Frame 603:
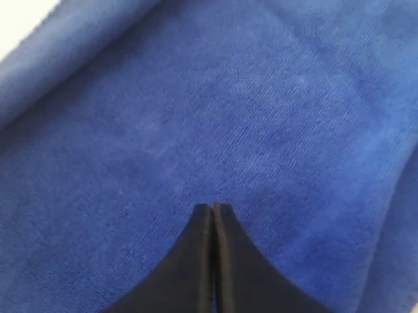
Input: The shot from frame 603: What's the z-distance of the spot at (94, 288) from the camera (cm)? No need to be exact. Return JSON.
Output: {"answer_cm": 12}
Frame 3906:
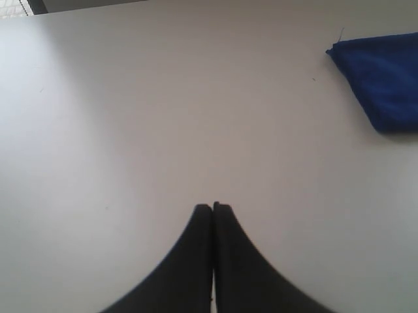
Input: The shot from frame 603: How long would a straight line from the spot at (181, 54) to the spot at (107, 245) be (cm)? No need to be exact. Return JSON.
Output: {"answer_cm": 9}
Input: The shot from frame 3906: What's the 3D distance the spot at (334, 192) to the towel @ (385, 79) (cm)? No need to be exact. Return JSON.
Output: {"answer_cm": 17}
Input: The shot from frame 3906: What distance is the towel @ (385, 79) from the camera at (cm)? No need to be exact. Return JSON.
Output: {"answer_cm": 35}
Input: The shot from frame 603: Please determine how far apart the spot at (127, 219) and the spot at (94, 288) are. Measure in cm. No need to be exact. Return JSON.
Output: {"answer_cm": 3}
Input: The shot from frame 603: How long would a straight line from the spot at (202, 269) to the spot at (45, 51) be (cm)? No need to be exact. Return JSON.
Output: {"answer_cm": 11}
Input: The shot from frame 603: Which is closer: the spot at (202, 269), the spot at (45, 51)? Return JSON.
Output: {"answer": "spot at (202, 269)"}
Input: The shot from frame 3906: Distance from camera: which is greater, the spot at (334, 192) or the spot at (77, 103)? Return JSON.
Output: {"answer": "spot at (77, 103)"}
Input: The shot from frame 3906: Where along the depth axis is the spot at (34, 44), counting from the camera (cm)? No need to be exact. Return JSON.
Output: {"answer_cm": 51}
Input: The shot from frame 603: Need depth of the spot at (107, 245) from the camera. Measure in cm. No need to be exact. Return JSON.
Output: {"answer_cm": 13}
